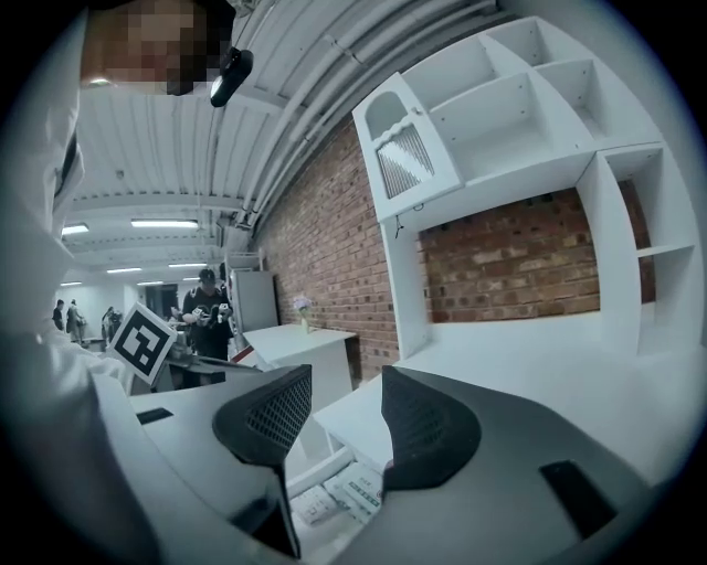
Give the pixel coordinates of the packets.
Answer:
[351,492]

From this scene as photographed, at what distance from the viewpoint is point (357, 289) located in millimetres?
1127

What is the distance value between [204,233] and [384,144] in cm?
422.4

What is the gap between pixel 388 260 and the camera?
57.4cm

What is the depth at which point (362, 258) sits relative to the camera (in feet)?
3.516

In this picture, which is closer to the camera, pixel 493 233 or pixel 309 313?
pixel 493 233

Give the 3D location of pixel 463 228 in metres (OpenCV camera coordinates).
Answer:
(0.484, -0.236, 0.625)

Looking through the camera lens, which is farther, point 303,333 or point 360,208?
point 303,333

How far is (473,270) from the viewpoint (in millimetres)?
612

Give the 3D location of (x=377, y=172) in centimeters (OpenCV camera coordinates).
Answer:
(9.7, -41.6, 55.5)

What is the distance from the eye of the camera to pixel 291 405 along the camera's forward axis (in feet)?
0.268

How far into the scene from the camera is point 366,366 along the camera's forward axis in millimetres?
1108

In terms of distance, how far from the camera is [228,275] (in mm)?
2165

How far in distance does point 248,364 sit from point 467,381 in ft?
5.459

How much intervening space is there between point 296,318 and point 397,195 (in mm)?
1742

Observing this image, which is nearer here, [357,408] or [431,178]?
[357,408]

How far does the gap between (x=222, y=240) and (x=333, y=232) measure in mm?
3147

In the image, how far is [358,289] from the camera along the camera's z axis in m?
1.123
